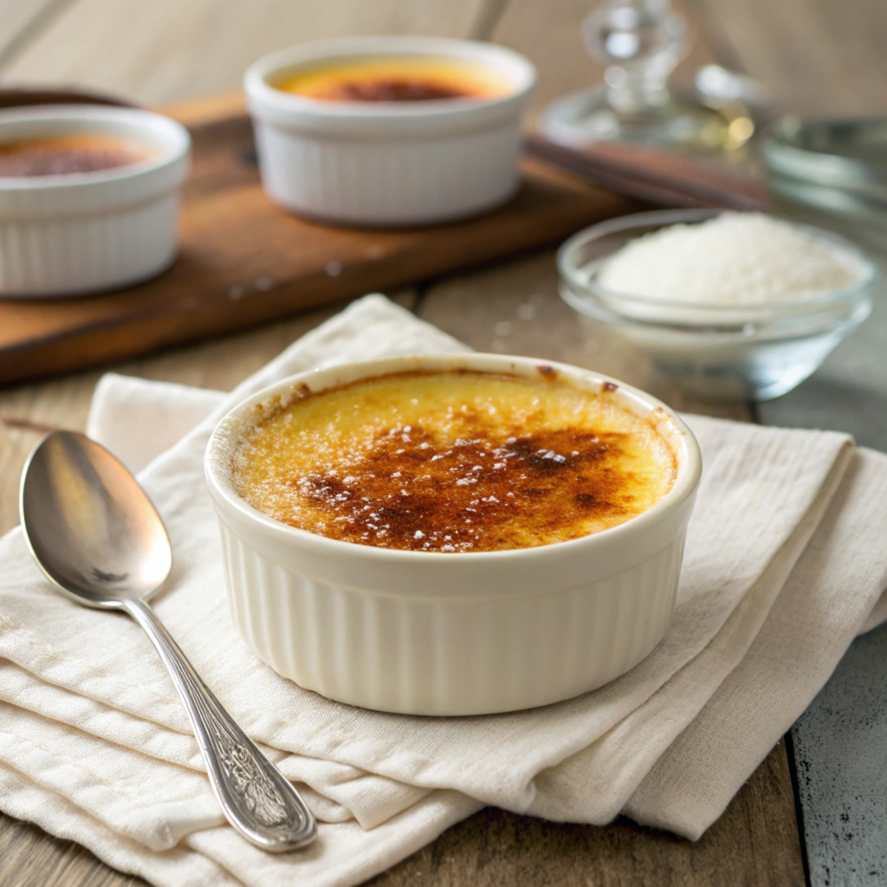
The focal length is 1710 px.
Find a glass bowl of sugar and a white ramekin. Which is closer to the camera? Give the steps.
Glass bowl of sugar: pixel (719, 294), depth: about 47.5 cm
White ramekin: pixel (454, 595), depth: about 32.4 cm
Comparison: 32.4 < 47.5
Closer to the camera: white ramekin
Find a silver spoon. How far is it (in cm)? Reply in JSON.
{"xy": [123, 573], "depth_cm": 37.7}
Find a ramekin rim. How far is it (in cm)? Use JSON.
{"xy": [476, 558], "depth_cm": 32.1}
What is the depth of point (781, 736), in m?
0.34
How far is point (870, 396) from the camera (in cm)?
49.6
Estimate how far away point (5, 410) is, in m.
0.48
